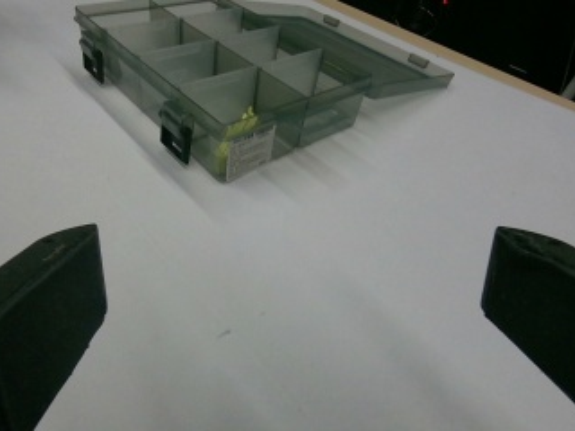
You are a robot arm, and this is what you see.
what is distance of pixel (247, 20) to the camera
Roughly is fine. 338 millimetres.
Which is closer to where the photo was taken from, pixel (554, 139) or pixel (40, 193)? Pixel (40, 193).
between pixel (462, 148) and pixel (229, 275) which is further from camera Pixel (462, 148).
